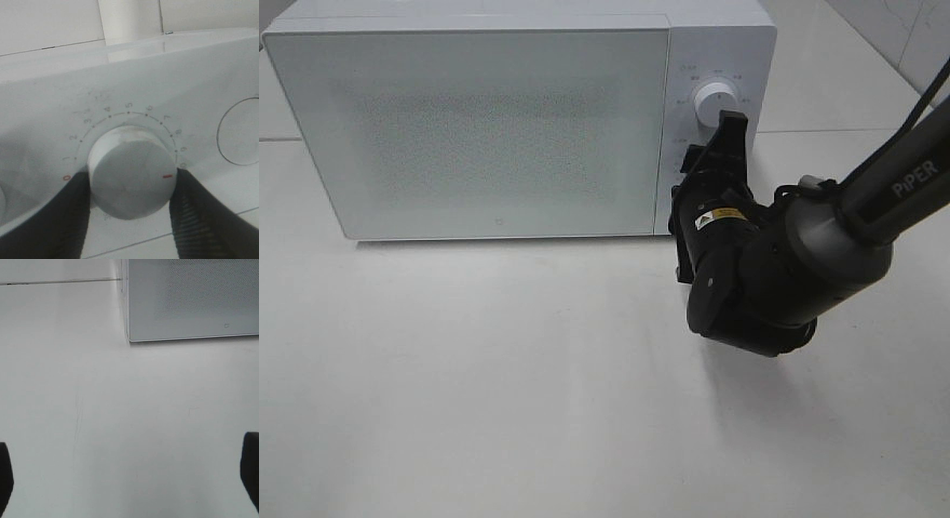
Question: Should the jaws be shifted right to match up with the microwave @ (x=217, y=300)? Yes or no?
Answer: yes

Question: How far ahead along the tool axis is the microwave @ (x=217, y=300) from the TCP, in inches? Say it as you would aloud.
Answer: fifteen inches

